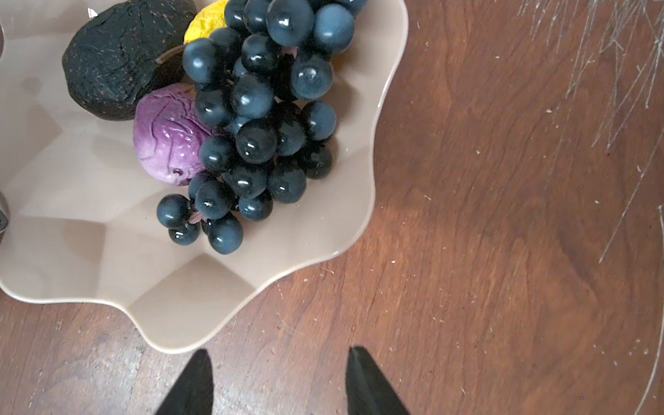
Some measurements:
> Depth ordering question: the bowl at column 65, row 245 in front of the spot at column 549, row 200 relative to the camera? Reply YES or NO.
YES
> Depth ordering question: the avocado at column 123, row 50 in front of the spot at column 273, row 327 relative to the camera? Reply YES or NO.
YES
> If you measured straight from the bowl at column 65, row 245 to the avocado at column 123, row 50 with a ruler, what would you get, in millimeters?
111
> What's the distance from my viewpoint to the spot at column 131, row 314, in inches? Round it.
7
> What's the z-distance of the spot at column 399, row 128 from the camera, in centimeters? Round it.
23
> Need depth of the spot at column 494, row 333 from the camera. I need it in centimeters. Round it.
22
